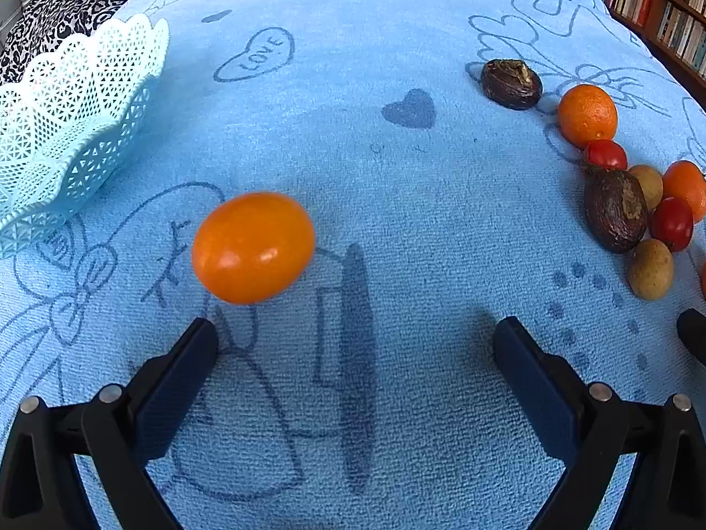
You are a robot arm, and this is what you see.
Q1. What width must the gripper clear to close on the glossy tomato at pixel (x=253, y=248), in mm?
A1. Around 43 mm, I'd say.

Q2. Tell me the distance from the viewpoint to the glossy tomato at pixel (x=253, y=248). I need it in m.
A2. It's roughly 0.098 m from the lens.

